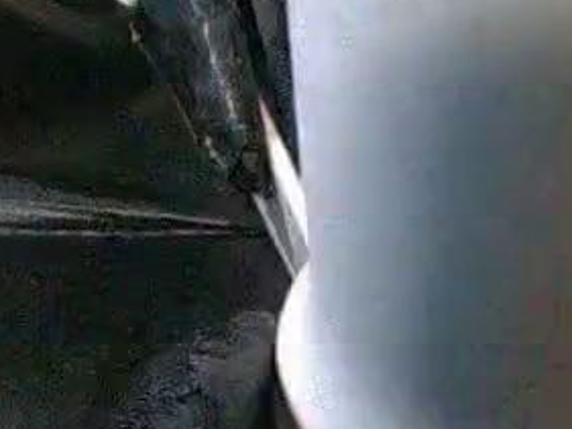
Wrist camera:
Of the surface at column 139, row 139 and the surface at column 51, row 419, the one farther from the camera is the surface at column 139, row 139.
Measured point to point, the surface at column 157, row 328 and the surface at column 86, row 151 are 6.4 centimetres apart.
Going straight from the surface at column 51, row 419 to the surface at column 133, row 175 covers 7.0 centimetres.
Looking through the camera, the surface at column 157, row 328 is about 17.5 centimetres away.
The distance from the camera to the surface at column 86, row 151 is 21.9 centimetres.
